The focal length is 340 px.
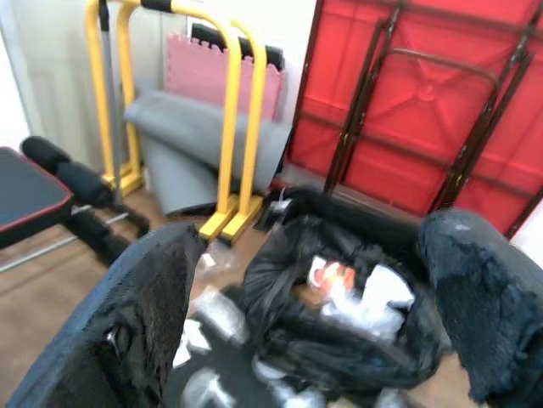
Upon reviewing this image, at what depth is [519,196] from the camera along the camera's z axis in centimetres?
109.7

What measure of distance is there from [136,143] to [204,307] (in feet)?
2.468

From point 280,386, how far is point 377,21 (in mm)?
1086

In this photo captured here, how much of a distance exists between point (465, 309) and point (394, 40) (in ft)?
3.837

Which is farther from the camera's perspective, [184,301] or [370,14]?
[370,14]

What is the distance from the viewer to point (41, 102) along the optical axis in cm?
122.0

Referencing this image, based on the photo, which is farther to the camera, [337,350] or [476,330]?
[337,350]

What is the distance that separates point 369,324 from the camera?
863mm

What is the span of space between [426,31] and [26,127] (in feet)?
4.213

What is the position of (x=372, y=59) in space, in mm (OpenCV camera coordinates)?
(319, -450, 1092)

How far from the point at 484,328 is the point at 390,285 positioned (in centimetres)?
90.6

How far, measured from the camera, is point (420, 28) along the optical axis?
102.4 cm

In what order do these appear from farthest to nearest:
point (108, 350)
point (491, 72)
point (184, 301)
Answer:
point (491, 72), point (184, 301), point (108, 350)

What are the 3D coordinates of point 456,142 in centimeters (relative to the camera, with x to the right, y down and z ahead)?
(59.5, -19.1, 111.1)

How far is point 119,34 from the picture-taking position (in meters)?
1.167

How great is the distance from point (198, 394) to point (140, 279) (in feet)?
2.987

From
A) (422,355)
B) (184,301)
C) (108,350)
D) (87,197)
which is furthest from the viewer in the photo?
(422,355)

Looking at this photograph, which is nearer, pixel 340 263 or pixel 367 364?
pixel 367 364

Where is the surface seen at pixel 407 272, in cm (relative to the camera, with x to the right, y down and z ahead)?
(39.3, 20.4, 100.1)

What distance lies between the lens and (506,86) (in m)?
0.971

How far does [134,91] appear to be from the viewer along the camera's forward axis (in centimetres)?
131.7

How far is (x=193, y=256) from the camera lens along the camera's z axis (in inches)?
3.91

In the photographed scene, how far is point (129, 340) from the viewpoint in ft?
0.211
